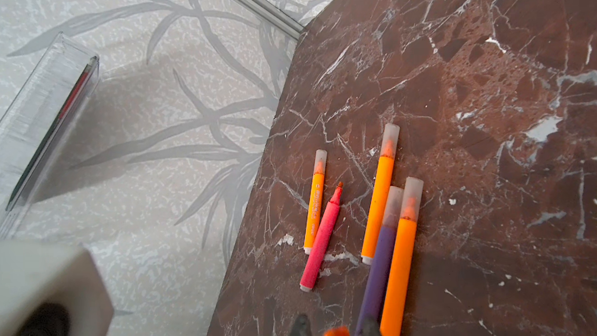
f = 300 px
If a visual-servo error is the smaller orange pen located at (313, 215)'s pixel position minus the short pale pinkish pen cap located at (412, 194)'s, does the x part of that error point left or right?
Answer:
Left.
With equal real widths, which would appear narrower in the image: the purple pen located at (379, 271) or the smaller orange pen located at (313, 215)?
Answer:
The smaller orange pen.
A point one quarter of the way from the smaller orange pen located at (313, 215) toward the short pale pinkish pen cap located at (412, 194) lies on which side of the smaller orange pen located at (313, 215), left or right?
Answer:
Right.
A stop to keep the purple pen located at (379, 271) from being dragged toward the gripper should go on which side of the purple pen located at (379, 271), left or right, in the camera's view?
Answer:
Left.
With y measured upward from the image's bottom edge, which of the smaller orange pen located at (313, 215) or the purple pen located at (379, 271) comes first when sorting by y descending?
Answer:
The smaller orange pen.
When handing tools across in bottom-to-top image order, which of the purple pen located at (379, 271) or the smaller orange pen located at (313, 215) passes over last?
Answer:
The smaller orange pen.
